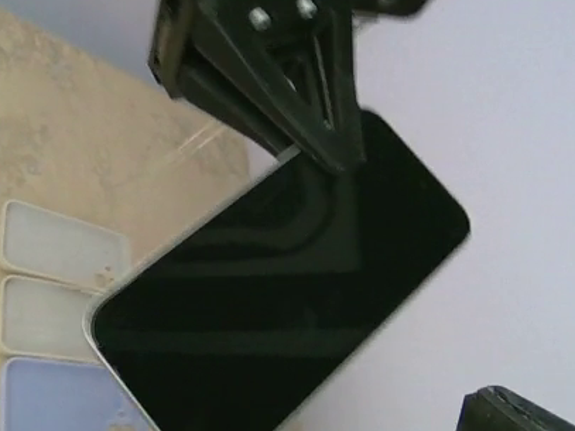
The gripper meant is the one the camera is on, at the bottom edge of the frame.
<question>Is the phone at (283, 314) on the gripper's line, within 2.4 cm?</question>
<answer>No.</answer>
<question>Along the approach direction, how far must the gripper still advance to reach the phone at (283, 314)? Use centimetres. Tell me briefly.</question>
<answer>Around 8.5 cm forward.</answer>
